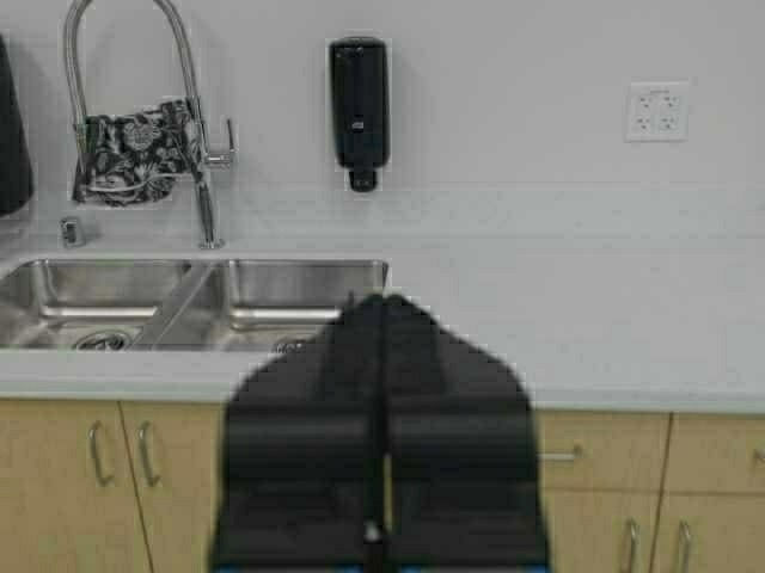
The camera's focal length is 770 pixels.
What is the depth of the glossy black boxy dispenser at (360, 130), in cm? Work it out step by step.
Real size ≈ 26.5 cm
Edges: (358, 37), (362, 191)
Size in pixels = √((362 - 358)² + (191 - 37)²) = 154 px
Depth = focal length × real size / size in pixels = 770 × 26.5 / 154 = 132.5 cm
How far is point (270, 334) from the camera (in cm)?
140.4
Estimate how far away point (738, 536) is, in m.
1.054
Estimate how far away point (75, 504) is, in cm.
113.2
